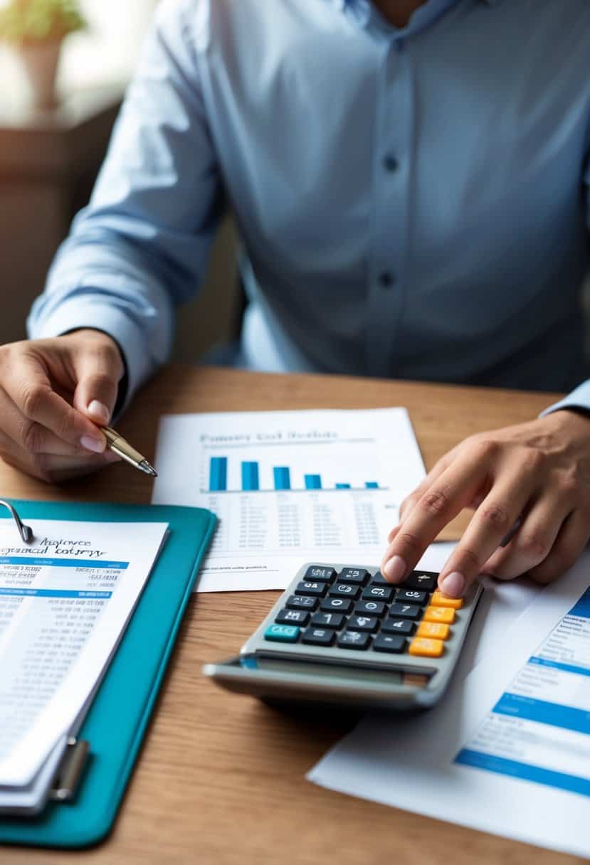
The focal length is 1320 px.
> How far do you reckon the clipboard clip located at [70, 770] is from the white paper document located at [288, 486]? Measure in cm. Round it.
31 cm.
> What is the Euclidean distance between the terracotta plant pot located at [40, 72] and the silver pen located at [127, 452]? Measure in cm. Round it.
95 cm.
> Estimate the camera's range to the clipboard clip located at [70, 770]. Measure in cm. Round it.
69 cm.
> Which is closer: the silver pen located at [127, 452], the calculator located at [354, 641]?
The calculator.
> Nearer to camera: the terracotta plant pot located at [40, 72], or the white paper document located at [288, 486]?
The white paper document.
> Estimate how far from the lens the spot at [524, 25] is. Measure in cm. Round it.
122 cm.
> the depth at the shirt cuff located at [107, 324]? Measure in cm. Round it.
107 cm.
